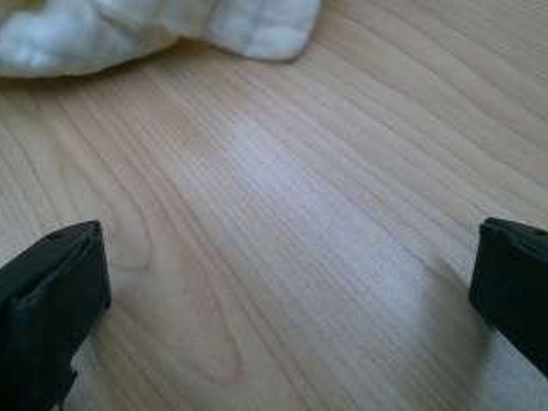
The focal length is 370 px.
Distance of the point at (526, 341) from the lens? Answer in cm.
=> 7.2 cm
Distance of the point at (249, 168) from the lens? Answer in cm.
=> 11.2 cm
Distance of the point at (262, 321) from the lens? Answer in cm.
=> 9.2 cm
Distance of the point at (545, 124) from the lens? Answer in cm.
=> 12.6 cm
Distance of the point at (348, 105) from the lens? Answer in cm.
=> 12.6 cm
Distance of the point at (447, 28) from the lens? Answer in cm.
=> 14.6 cm
